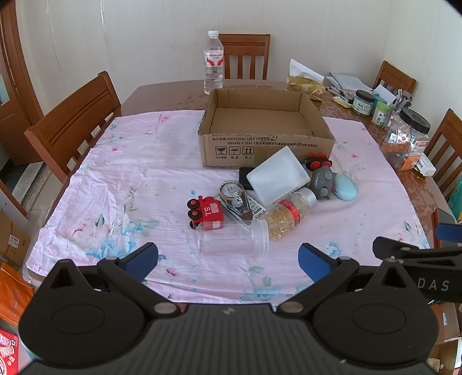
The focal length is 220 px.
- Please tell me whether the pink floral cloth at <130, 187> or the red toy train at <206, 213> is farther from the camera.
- The pink floral cloth
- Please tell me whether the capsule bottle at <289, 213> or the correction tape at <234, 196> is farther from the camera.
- The correction tape
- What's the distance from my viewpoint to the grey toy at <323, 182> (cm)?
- 33.6 centimeters
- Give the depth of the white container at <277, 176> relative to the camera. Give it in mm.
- 325 millimeters
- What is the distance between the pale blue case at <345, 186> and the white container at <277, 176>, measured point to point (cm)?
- 14.3 centimeters
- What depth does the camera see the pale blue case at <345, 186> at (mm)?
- 354 millimeters
